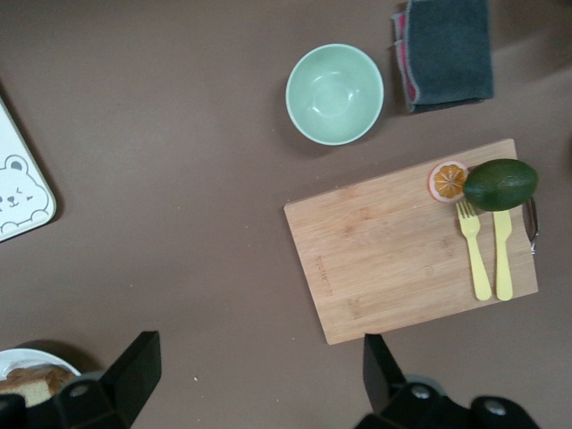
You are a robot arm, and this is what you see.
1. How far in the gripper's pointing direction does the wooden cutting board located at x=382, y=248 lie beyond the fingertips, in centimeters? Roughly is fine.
34 centimeters.
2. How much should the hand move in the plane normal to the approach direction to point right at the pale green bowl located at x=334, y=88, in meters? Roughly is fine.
0.08 meters right, 0.19 meters up.
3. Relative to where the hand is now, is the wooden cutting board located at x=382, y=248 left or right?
Right.
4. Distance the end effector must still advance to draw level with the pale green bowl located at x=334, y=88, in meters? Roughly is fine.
0.32 meters.
